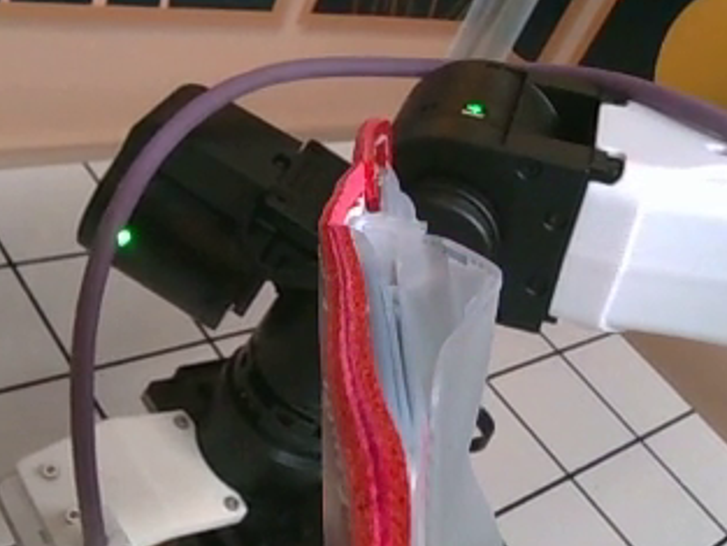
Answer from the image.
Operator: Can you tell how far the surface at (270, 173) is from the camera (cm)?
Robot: 30.8 cm
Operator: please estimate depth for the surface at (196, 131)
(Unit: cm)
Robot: 30.7 cm
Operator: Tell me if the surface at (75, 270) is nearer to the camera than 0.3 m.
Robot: nope
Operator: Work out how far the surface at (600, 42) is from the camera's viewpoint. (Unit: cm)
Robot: 90.5 cm
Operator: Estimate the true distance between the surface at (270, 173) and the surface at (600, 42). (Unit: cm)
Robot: 67.8 cm
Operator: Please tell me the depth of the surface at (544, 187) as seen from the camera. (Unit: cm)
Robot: 26.2 cm
